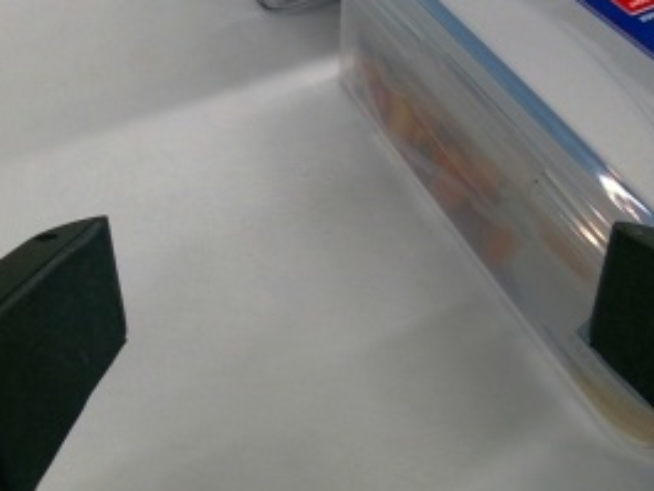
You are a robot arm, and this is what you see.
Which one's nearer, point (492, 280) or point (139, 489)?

The closer one is point (139, 489).

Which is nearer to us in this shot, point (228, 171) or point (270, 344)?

That's point (270, 344).

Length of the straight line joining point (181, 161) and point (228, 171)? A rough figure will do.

About 2 centimeters, straight-line.

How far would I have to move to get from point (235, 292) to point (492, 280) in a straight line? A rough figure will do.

Around 8 centimeters.

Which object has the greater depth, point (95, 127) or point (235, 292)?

Point (95, 127) is the farther one.

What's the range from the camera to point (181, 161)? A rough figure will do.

It's about 20 centimeters away.

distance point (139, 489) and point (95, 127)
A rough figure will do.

I get 14 centimeters.

